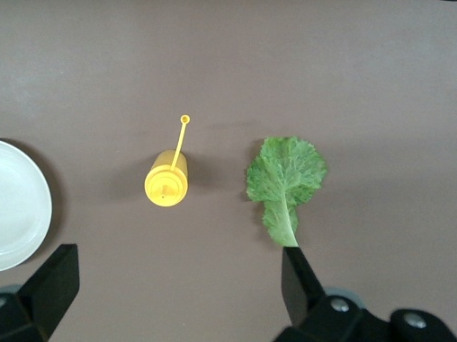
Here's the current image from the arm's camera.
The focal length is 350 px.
Input: If the green lettuce leaf at x=285, y=176 were pushed sideways until it fit snugly against the yellow squeeze bottle at x=166, y=183, which way would it travel in the photo, right or left?
Output: Left
Input: If I put my fingers on the left side of the green lettuce leaf at x=285, y=176, from the camera's view, are they between the green lettuce leaf at x=285, y=176 and the yellow squeeze bottle at x=166, y=183?
Output: Yes
